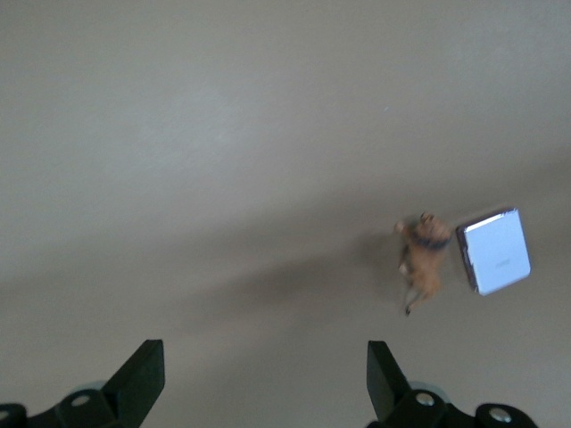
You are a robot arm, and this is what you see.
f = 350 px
Input: Teleop here, how wide is the phone so I can set the jaws? Report lengths in inches. Tell me briefly.
Output: Looks like 3 inches.
Input: Find the depth of the lion statue. Report lengths in inches. Tell me briefly.
Output: 16 inches or so.
Input: Work out how far the phone is from the camera's viewpoint. Report lengths in inches. Tell me briefly.
Output: Roughly 16 inches.
